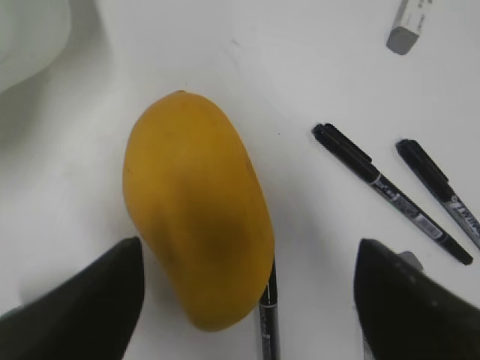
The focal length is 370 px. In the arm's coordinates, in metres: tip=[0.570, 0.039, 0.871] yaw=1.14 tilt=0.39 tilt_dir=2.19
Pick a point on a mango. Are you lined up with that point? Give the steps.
Mango: pixel (196, 202)
Where the gripper would land: (229, 238)
Gap right in the image: about -0.014 m
Gap up in the image: about 0.016 m
Image right, in the arm's axes = (cos(yaw), sin(yaw)) = (cos(1.14), sin(1.14)) = (0.418, 0.909)
Image up, in the arm's axes = (-sin(yaw), cos(yaw)) = (-0.909, 0.418)
Move = gap right * image right + gap up * image up = -0.014 * (0.418, 0.909) + 0.016 * (-0.909, 0.418) = (-0.020, -0.006) m
Target = tip + move = (0.570, 0.039) + (-0.020, -0.006) = (0.550, 0.033) m
Distance to move = sqrt((-0.020)^2 + (-0.006)^2) = 0.021 m
Lined up (within 0.02 m)? 0.021 >= 0.02, so no
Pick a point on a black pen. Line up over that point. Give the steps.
Black pen: pixel (328, 136)
Where the gripper would land: (229, 238)
Gap right in the image: about 0.070 m
Gap up in the image: about 0.046 m
Image right, in the arm's axes = (cos(yaw), sin(yaw)) = (cos(1.14), sin(1.14)) = (0.418, 0.909)
Image up, in the arm's axes = (-sin(yaw), cos(yaw)) = (-0.909, 0.418)
Move = gap right * image right + gap up * image up = 0.070 * (0.418, 0.909) + 0.046 * (-0.909, 0.418) = (-0.013, 0.083) m
Target = tip + move = (0.570, 0.039) + (-0.013, 0.083) = (0.557, 0.122) m
Distance to move = sqrt((-0.013)^2 + 0.083^2) = 0.084 m
Lined up before moving (within 0.02 m)? 0.084 >= 0.02, so no
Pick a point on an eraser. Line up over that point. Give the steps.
Eraser: pixel (406, 33)
Where the gripper would land: (229, 238)
Gap right in the image: about 0.121 m
Gap up in the image: about 0.112 m
Image right, in the arm's axes = (cos(yaw), sin(yaw)) = (cos(1.14), sin(1.14)) = (0.418, 0.909)
Image up, in the arm's axes = (-sin(yaw), cos(yaw)) = (-0.909, 0.418)
Move = gap right * image right + gap up * image up = 0.121 * (0.418, 0.909) + 0.112 * (-0.909, 0.418) = (-0.051, 0.157) m
Target = tip + move = (0.570, 0.039) + (-0.051, 0.157) = (0.519, 0.196) m
Distance to move = sqrt((-0.051)^2 + 0.157^2) = 0.165 m
Lined up before moving (within 0.02 m)? 0.165 >= 0.02, so no
